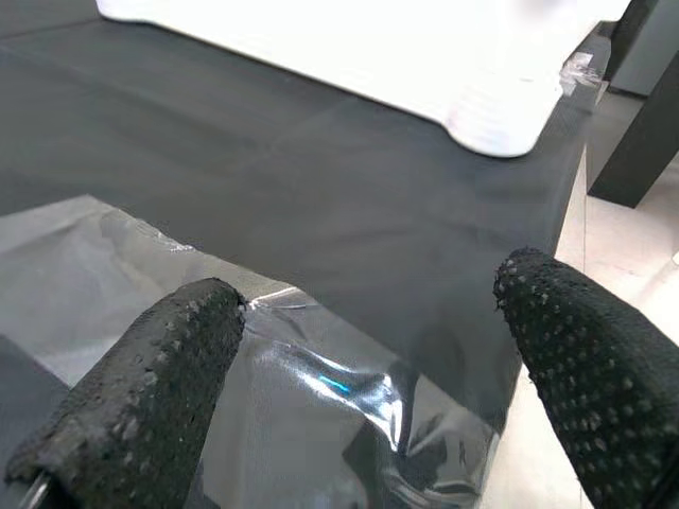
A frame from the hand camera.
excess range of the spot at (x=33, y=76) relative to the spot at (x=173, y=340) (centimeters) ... 20.4
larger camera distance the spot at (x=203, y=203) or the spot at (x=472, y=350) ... spot at (x=203, y=203)
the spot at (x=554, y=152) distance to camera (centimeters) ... 29.9
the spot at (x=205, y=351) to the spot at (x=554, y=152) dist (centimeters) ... 29.2
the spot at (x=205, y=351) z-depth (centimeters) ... 8.0
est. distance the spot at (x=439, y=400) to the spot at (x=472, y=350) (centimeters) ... 2.8
